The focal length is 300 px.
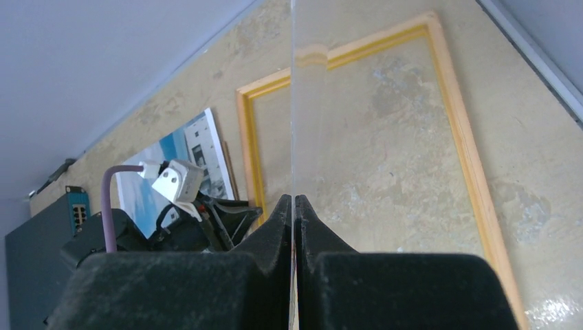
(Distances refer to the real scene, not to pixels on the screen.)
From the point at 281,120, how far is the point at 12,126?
58.3 cm

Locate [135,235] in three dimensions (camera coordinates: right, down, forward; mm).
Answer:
(-175, 71, 322)

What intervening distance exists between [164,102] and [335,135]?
394 mm

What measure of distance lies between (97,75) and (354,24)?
50.3 cm

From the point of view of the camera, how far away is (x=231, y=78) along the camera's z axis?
22.08 inches

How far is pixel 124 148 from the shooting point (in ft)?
2.21

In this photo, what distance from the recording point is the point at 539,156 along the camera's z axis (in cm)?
34.6

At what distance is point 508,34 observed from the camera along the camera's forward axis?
1.240 feet

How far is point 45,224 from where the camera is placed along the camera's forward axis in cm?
69.8

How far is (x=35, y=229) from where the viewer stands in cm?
71.4

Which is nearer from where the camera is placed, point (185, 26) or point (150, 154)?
point (185, 26)

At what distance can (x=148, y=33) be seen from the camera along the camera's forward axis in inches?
21.50

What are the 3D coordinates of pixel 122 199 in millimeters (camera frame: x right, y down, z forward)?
(-381, 63, 648)

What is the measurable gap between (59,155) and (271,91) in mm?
616

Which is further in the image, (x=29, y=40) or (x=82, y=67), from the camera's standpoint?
(x=82, y=67)

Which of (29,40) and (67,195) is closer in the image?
(29,40)

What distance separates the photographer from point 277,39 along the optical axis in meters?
0.53
